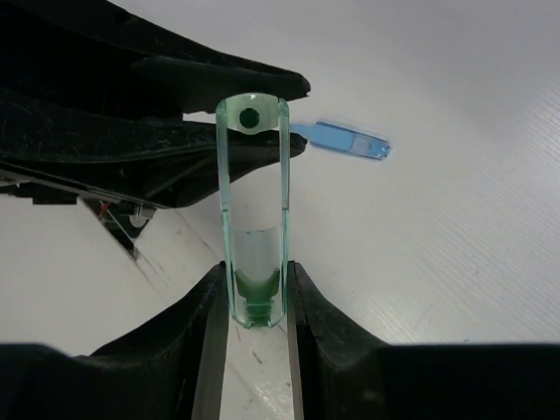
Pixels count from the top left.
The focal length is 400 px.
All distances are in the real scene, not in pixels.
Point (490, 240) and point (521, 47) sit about 17 centimeters from each other.
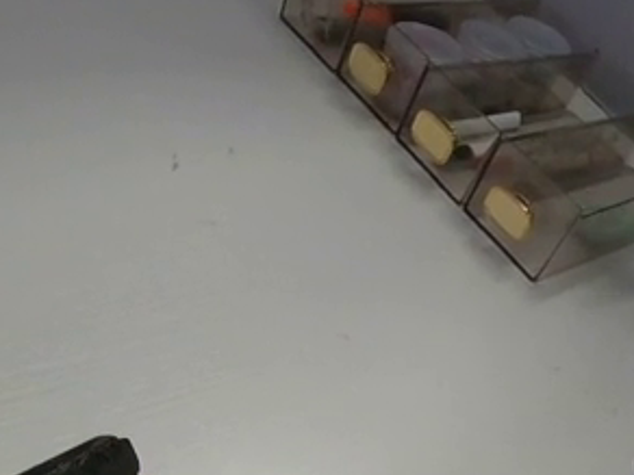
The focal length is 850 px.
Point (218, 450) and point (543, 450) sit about 18 centimeters from each other.
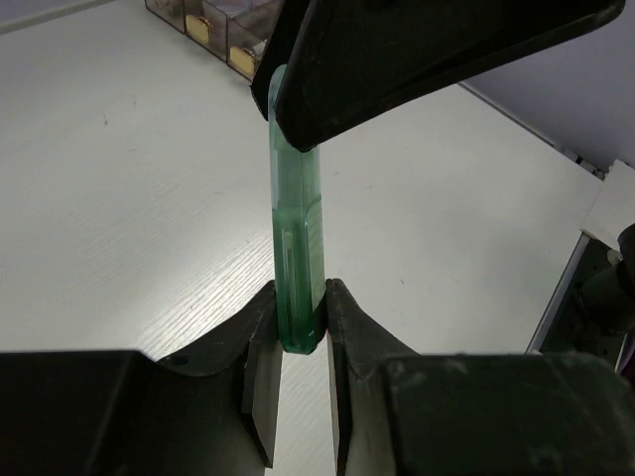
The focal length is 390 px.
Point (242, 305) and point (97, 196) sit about 18 centimeters from each other.
